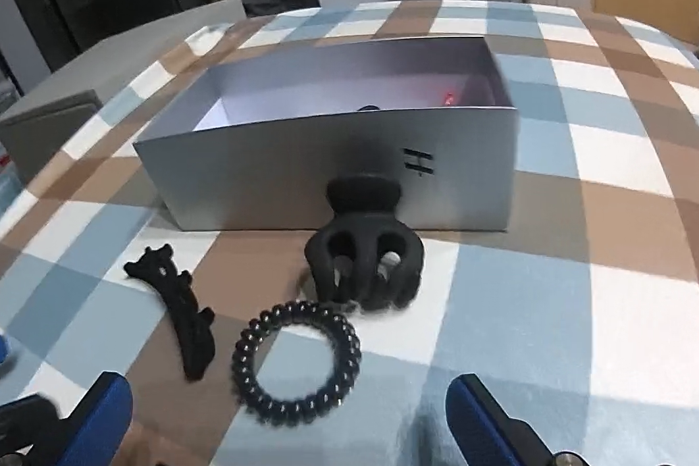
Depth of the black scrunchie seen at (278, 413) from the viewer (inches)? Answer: Depth: 6 inches.
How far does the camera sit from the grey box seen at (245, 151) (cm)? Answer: It's roughly 18 centimetres from the lens.
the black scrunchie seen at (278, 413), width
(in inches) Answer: It measures about 2 inches.
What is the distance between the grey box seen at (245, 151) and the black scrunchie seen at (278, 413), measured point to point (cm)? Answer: About 11 centimetres, straight-line.
